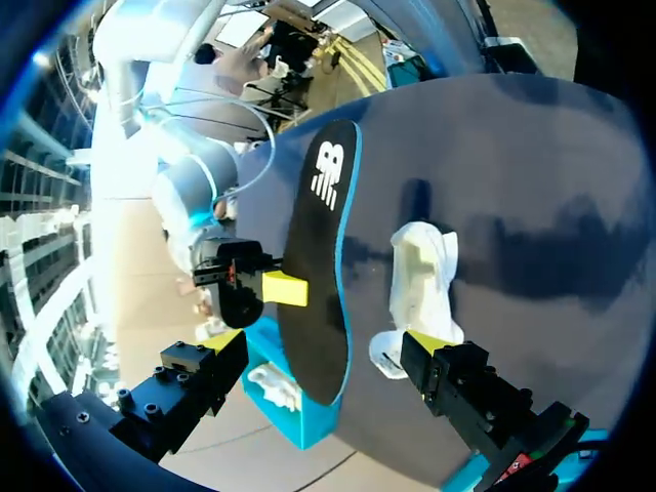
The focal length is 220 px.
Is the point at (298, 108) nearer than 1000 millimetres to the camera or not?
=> No.
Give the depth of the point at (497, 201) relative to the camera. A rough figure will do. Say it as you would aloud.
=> Two hundred fifty-three millimetres.
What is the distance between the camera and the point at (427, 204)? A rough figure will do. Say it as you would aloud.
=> Three hundred forty-two millimetres.
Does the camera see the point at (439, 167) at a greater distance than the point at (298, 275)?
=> Yes.
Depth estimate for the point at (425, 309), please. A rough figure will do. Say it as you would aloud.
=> Two hundred sixty-three millimetres.
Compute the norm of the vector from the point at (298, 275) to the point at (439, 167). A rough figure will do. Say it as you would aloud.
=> Three hundred seven millimetres.
